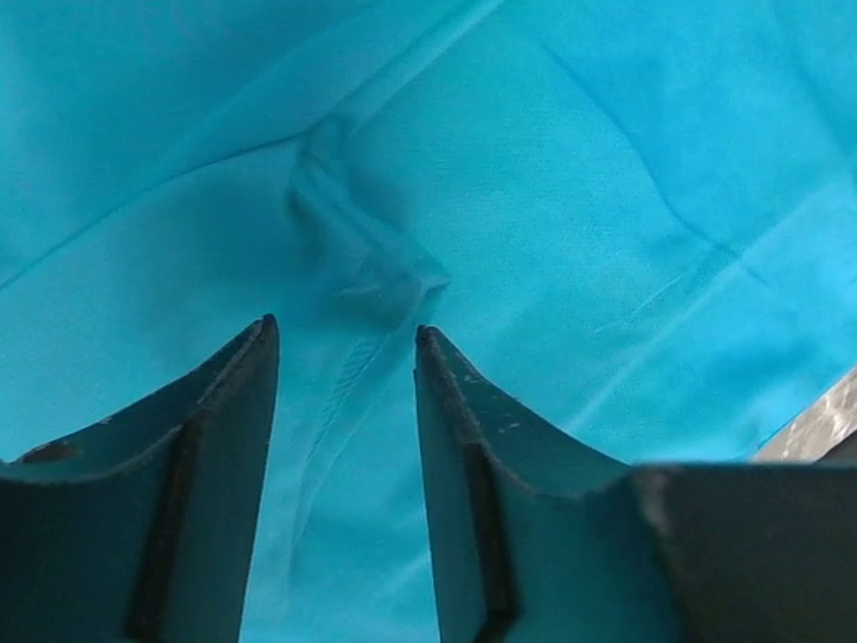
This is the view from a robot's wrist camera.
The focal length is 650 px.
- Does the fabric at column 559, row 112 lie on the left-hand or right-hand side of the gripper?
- My answer: right.
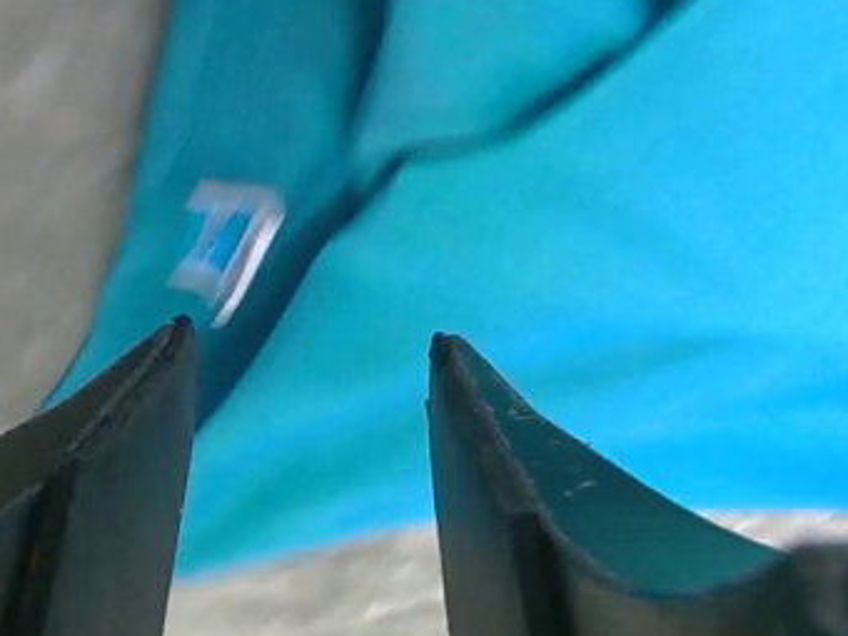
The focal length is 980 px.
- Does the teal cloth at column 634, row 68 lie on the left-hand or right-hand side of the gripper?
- My answer: right.
